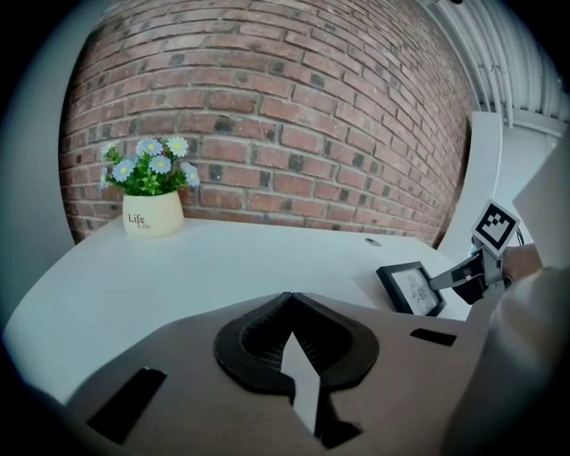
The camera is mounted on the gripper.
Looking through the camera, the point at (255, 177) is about 314 millimeters away.
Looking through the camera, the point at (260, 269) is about 205 millimeters away.
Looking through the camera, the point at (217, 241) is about 241 millimeters away.
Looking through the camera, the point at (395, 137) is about 345 millimeters away.
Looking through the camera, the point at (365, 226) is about 477 millimeters away.
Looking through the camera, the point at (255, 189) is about 326 millimeters away.
